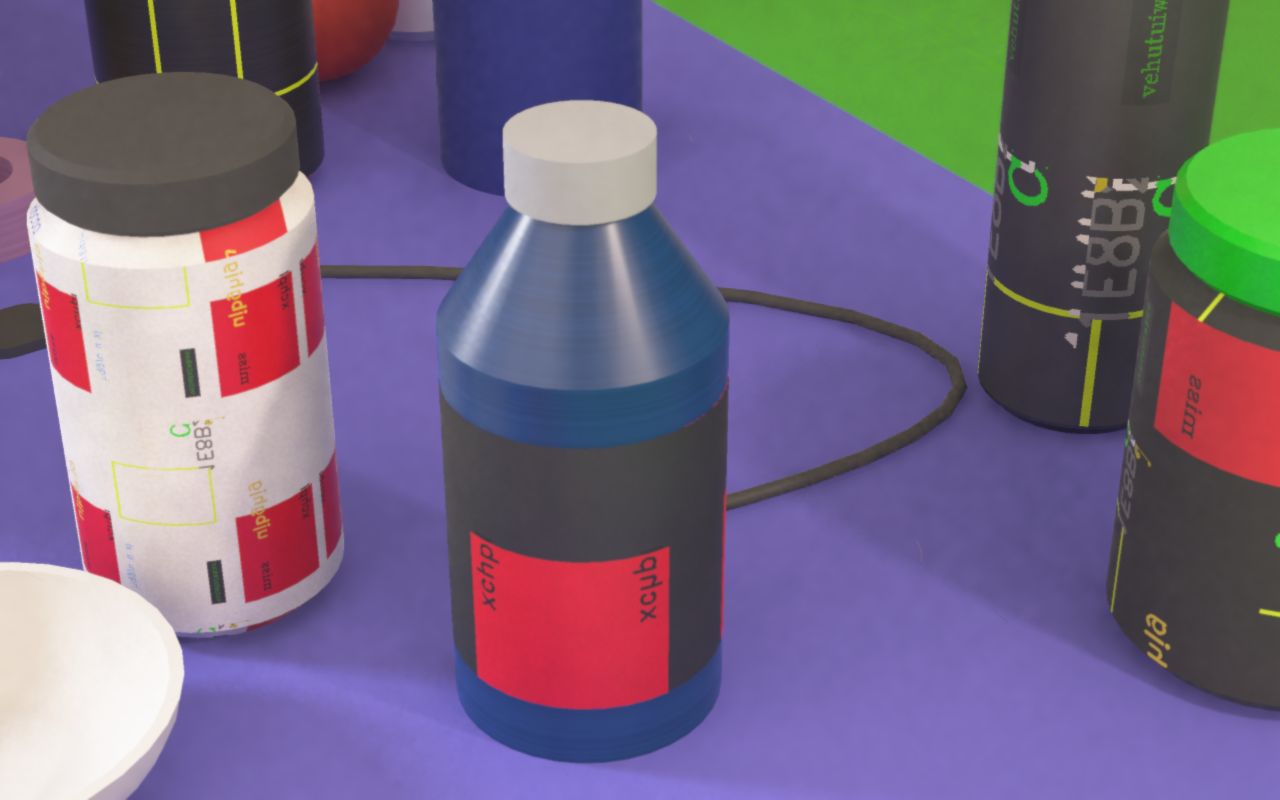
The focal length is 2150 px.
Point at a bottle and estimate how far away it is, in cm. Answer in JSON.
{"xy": [584, 451], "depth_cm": 42.2}
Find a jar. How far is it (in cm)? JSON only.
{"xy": [188, 345], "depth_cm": 45.5}
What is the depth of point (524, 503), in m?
0.431
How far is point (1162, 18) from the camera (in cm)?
51.3
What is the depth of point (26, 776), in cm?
45.3
